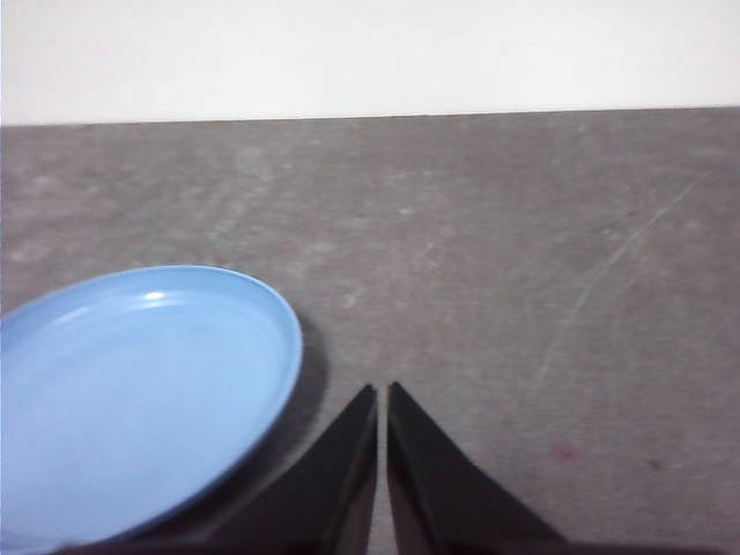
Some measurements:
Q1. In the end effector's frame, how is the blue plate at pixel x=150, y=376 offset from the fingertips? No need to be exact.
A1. left by 0.13 meters, then down by 0.09 meters, then forward by 0.16 meters

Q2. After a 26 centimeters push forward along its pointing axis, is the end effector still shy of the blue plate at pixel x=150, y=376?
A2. no

